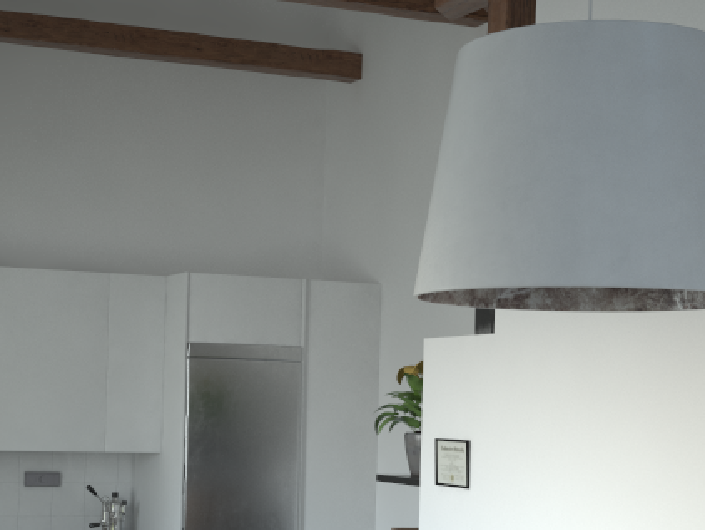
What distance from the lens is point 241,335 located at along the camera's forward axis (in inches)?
291

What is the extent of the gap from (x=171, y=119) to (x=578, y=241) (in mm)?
5575

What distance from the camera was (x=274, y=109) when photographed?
8.39 meters

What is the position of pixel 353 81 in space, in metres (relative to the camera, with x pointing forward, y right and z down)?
(8.21, 0.00, -0.99)

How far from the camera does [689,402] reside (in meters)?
4.45

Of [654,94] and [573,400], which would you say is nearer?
[654,94]

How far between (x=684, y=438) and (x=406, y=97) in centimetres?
354

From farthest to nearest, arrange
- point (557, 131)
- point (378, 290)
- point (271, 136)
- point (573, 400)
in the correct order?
point (271, 136) → point (378, 290) → point (573, 400) → point (557, 131)

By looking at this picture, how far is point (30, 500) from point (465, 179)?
5234 mm

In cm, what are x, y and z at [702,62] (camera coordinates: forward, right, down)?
(293, 66, -38)

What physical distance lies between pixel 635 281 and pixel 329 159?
5.76 metres

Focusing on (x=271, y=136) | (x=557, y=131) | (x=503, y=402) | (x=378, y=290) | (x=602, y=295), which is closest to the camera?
(x=557, y=131)

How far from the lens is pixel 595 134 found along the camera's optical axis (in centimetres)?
283

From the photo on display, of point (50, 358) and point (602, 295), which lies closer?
point (602, 295)

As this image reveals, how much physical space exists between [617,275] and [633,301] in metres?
0.66

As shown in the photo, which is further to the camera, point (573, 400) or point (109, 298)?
point (109, 298)

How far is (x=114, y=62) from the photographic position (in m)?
8.01

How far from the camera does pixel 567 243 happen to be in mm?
2783

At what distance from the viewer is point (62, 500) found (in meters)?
7.69

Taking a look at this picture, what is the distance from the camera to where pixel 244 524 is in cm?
730

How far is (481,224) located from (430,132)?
4552 millimetres

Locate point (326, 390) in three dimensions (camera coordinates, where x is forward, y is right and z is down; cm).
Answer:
(758, -13, 64)

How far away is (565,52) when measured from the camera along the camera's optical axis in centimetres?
288
